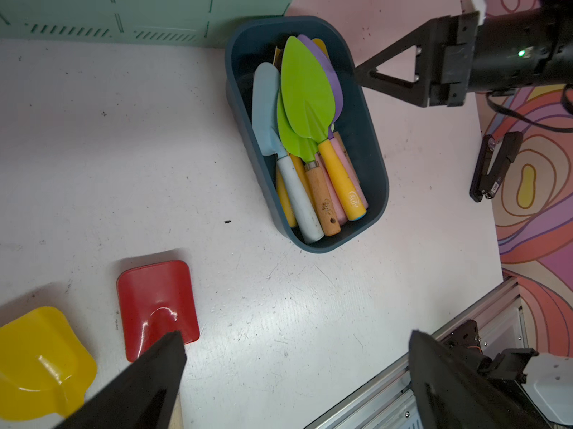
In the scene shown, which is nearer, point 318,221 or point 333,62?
point 318,221

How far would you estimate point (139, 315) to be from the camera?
24.5 cm

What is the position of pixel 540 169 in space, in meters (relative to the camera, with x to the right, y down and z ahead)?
(0.552, -0.092, 0.500)

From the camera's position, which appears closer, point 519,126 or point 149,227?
point 149,227

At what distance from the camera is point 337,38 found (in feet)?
0.966

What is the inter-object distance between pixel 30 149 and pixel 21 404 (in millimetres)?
204

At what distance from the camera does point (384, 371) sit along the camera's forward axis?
1.294 ft

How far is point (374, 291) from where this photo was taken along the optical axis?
38.9 centimetres

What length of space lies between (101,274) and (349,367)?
1.132 ft

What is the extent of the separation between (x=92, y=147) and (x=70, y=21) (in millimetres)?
98

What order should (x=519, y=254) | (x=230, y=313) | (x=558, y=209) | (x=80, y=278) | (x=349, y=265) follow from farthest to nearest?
(x=519, y=254)
(x=558, y=209)
(x=349, y=265)
(x=230, y=313)
(x=80, y=278)

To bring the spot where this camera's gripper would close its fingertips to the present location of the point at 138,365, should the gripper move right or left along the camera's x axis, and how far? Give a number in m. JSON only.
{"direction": "left", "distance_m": 0.049}

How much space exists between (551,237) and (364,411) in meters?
0.537

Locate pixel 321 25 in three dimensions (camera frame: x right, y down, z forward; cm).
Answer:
(4.1, -20.6, 27.6)

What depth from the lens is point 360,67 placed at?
0.257m

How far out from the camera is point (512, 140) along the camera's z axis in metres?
0.484

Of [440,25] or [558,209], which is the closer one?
[440,25]

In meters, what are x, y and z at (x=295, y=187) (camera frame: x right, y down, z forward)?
(0.011, -0.030, 0.283)

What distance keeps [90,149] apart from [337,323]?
1.182ft

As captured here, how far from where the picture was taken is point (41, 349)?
212mm

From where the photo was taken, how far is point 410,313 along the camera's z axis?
42.2cm

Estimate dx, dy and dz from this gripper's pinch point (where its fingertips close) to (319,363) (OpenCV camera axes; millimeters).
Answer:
(45, 150, 248)

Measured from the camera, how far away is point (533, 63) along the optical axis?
192 millimetres

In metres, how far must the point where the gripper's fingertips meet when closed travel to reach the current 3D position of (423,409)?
0.050

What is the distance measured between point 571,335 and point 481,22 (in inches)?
27.18

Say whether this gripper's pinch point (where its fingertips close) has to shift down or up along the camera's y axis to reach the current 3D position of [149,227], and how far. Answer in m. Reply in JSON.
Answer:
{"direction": "up", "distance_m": 0.036}

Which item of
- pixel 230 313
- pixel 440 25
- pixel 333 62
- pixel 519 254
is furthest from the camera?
pixel 519 254
